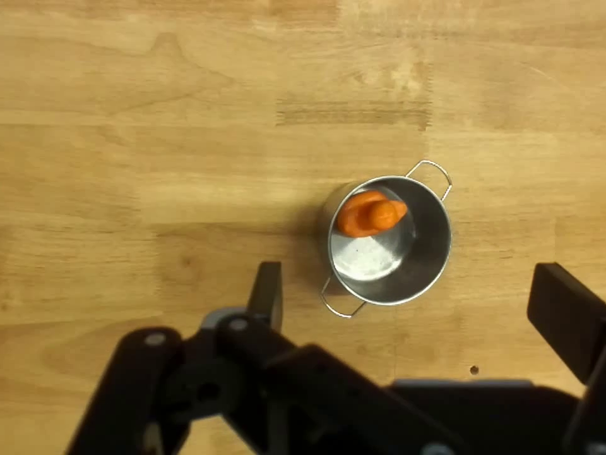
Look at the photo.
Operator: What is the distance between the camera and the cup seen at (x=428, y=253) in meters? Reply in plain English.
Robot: Seen from the camera, the cup seen at (x=428, y=253) lies at a depth of 0.373 meters.
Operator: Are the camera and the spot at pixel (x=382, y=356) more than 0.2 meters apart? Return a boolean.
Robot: True
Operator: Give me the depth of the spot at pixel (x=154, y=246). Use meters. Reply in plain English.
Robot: The spot at pixel (x=154, y=246) appears at a camera distance of 0.378 meters.
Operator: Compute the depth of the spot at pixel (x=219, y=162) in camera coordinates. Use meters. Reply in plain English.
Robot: The distance between the lens and the spot at pixel (x=219, y=162) is 0.377 meters.
